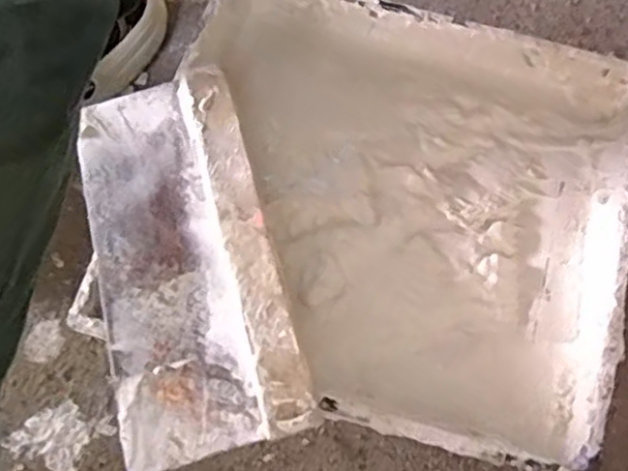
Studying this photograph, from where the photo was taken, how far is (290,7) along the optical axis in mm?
505

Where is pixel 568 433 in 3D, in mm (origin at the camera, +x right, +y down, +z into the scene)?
(158, 120, 416)

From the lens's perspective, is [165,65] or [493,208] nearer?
[493,208]

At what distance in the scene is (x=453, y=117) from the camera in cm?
48.7

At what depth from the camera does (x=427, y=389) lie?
0.436 m

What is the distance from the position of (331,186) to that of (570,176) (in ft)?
0.573

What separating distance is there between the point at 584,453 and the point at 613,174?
0.613 ft

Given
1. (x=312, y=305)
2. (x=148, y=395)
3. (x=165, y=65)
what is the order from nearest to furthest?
(x=148, y=395)
(x=312, y=305)
(x=165, y=65)

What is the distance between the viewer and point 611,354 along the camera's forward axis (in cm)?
40.5

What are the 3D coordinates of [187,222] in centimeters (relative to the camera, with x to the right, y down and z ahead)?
(-8.1, -1.0, 43.2)

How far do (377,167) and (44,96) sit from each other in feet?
0.825

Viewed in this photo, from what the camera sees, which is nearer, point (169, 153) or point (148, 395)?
point (148, 395)

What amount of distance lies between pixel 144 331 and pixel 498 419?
22.6 cm

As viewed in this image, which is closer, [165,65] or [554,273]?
[554,273]

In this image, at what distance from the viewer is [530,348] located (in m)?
0.441

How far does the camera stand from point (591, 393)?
406 millimetres

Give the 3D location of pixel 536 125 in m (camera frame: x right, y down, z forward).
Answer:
(0.168, -0.084, 0.486)

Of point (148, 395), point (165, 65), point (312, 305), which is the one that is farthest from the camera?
point (165, 65)

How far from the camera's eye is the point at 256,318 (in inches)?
15.82

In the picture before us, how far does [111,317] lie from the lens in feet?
1.372

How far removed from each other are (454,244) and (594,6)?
27.7 centimetres

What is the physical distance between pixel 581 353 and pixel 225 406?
0.739 ft

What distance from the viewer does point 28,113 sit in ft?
0.915
